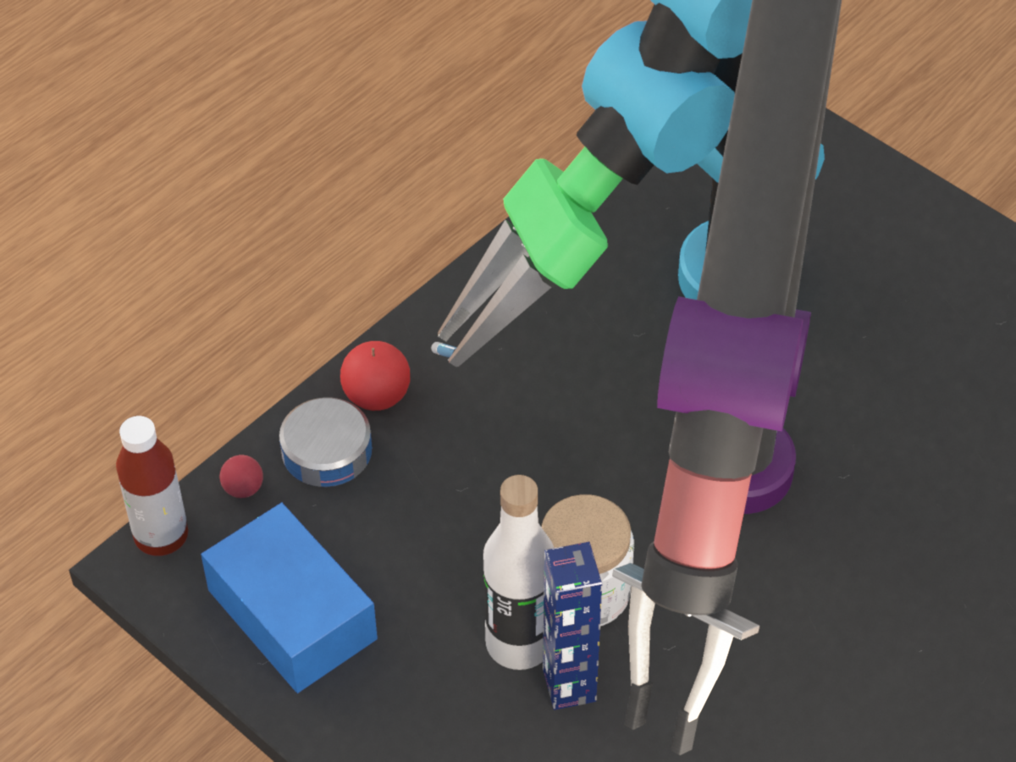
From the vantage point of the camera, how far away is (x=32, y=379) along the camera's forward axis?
2.978 m

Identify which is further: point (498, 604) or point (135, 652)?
point (135, 652)

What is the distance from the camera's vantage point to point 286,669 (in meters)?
1.914

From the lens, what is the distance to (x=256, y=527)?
1.963 m

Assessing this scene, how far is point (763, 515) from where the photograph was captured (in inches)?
80.40

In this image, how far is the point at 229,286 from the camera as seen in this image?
3.079 meters

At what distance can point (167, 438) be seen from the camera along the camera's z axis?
2.916m

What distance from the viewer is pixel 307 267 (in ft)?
10.168

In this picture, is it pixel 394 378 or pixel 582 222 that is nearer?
pixel 582 222

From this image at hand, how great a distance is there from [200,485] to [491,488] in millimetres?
273

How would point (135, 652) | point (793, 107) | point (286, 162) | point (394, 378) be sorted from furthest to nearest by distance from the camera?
point (286, 162) → point (135, 652) → point (394, 378) → point (793, 107)

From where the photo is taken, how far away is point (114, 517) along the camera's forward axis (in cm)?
283.8

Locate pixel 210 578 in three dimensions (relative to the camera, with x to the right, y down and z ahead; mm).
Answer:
(-265, 176, 1966)

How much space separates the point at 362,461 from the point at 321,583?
6.73 inches

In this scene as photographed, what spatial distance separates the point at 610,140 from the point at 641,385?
336mm

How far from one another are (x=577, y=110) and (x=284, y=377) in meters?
0.646

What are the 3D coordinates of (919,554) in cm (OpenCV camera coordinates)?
(37.5, 15.9, 201.4)

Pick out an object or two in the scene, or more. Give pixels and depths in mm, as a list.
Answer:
- bottle (151, 489): 1937 mm
- ball (241, 476): 2028 mm
